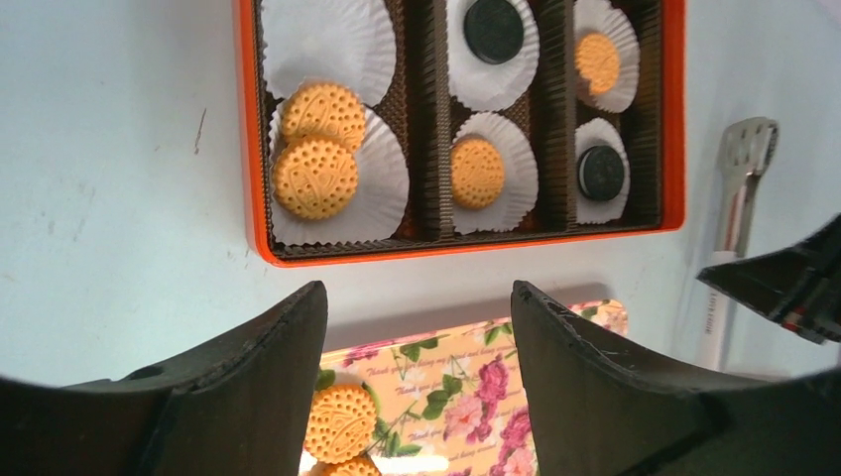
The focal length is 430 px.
[request] If you cut out the liner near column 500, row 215 and the golden cookie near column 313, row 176 and pasted them in a row keeping their left-to-right order, which would be leftmost, the liner or the golden cookie? Format: JSON
[reply] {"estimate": "the golden cookie"}
[request] Along the camera's left-right direction, which way would the liner have to move to get farther from the golden cookie: left or right? Format: JSON
[reply] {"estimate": "right"}
